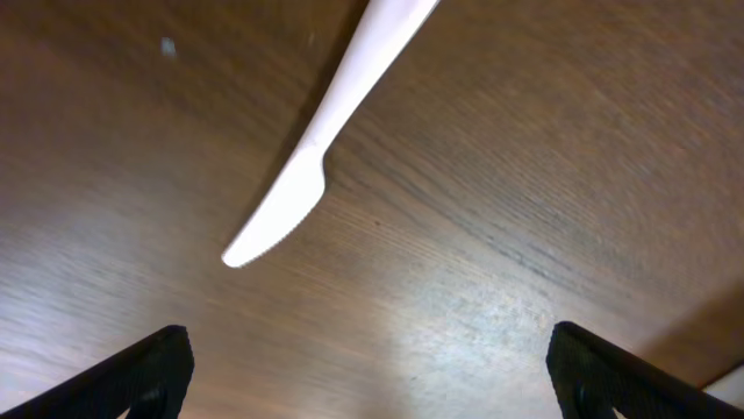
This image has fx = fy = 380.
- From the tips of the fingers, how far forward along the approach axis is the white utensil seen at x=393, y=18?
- 3.6 in
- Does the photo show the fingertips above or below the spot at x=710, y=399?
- above
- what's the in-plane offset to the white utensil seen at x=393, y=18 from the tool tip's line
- right by 0.3 in; up by 3.0 in
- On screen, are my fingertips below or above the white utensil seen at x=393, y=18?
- below
